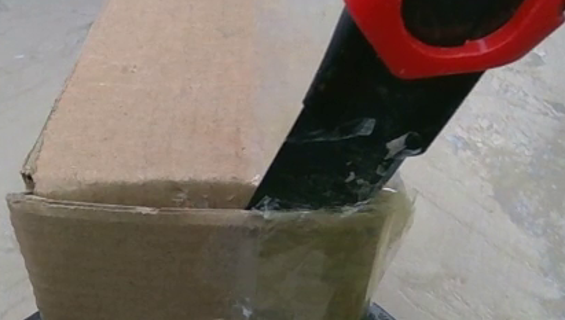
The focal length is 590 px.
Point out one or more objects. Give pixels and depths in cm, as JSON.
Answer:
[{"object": "box", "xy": [195, 286], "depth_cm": 10.1}]

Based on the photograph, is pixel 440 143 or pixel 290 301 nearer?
pixel 290 301

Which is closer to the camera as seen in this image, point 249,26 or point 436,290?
point 249,26

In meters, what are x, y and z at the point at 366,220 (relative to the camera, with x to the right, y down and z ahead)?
(0.013, 0.010, 0.095)

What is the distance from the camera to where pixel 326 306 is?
0.106m

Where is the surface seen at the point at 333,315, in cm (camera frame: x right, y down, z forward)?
(0.9, 2.8, 10.7)

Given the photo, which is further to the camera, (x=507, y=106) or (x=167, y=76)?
(x=507, y=106)

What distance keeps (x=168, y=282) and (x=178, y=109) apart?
31 millimetres

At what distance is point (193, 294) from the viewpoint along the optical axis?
0.102 m

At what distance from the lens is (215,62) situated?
120mm

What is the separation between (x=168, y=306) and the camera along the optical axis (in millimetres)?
103

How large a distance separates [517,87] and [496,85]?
1.5 centimetres

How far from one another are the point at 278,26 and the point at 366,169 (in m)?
0.051

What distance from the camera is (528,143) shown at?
1.364 ft

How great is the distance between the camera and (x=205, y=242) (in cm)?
9.5

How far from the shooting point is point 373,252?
9.9cm

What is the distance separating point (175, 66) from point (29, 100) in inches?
14.18

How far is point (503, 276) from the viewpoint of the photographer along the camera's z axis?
1.051 ft
